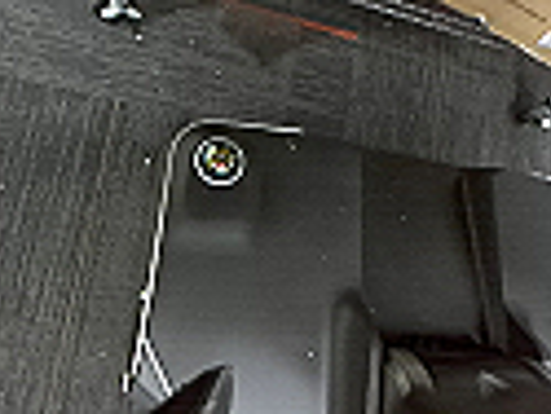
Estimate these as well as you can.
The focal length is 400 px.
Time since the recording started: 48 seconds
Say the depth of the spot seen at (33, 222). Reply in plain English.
The range from the camera to the spot seen at (33, 222) is 63.9 cm.
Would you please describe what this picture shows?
The picture shows a blurry close view of a dark, streaky surface with a glossy black area, a thin pale bent line and a small round item with a white ring and colourful centre.
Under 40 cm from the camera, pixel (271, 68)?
No.
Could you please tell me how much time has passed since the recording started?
It has been 48 seconds since the recording started.
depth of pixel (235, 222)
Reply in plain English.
The estimated depth of pixel (235, 222) from the camera is 43.0 cm.
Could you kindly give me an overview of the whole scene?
The scene is mostly dark grey and black, with a streaky textured surface on the left and along the top and smoother black shapes toward the bottom and right. A thin pale line curves around a small round item with a white ring and a colourful centre. There is also a reddish streak near the top and a patch of tan in the upper right corner.
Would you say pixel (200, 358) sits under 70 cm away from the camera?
Yes.
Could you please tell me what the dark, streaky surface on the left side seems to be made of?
Dark, textured carpet-like fabric
